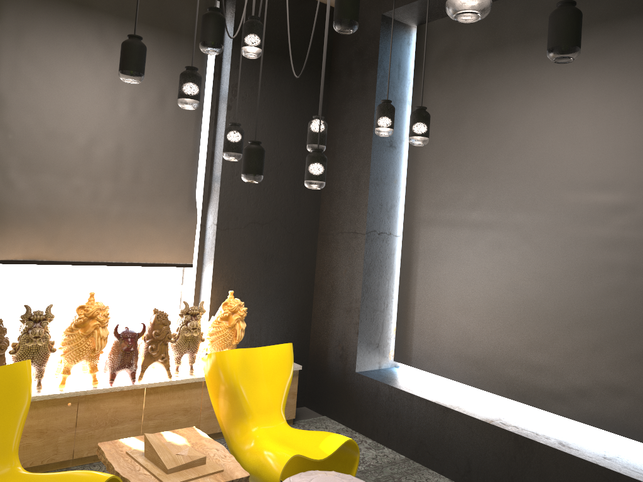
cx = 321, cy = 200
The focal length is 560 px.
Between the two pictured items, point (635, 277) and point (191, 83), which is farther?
point (635, 277)

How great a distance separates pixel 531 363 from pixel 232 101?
10.5 feet

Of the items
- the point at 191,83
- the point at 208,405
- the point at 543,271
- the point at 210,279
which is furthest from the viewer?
the point at 210,279

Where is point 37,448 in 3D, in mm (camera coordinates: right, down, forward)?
(-1825, 1592, 3568)

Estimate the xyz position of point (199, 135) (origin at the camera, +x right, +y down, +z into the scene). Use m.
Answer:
(-1.08, -0.58, 4.94)

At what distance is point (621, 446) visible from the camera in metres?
3.51

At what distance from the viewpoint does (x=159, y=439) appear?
3.28 metres

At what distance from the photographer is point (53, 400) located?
3.62 meters

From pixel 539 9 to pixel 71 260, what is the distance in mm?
4065

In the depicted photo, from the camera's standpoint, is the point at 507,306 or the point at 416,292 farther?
the point at 416,292

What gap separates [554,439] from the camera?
11.6 ft

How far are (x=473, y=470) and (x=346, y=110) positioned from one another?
3.19 meters

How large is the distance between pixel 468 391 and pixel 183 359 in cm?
236

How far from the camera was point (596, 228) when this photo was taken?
3747 millimetres

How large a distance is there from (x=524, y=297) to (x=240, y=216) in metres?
2.42

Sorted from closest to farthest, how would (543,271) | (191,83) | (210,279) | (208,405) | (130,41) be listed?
1. (130,41)
2. (191,83)
3. (543,271)
4. (208,405)
5. (210,279)

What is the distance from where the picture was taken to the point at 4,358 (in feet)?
11.3

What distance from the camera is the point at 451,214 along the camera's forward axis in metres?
4.72

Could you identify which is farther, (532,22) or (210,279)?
(210,279)

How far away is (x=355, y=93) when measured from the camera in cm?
519

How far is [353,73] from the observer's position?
525cm

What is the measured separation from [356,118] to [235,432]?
113 inches

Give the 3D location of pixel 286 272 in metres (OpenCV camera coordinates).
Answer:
(-0.33, 0.67, 5.22)
